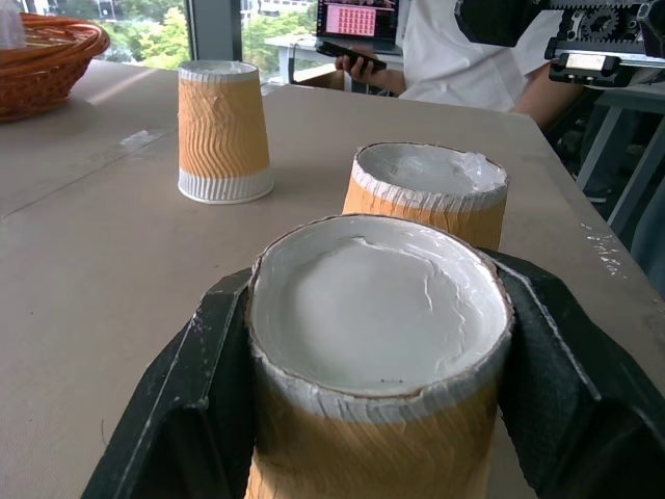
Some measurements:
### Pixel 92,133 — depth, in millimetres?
Approx. 391 mm.

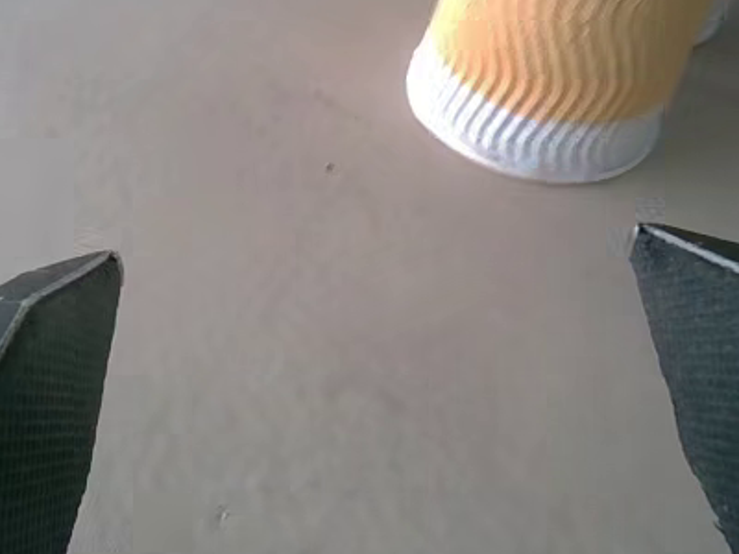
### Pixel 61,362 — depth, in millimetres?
Approx. 78 mm.

